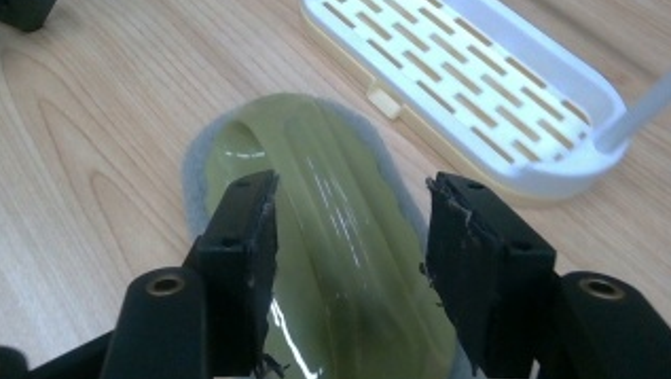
**Question:** the depth at the tray at (x=451, y=37)? Report lengths in metres. A rough figure will do.
**Answer:** 0.22m

**Question:** Give me the range from the camera to the spot at (x=386, y=223). Report lengths in metres. A rough figure will do.
**Answer:** 0.17m

**Question:** Can you tell how far the olive-green scrub brush at (x=341, y=263) is from the camera? Report lengths in metres. A rough figure will do.
**Answer:** 0.15m

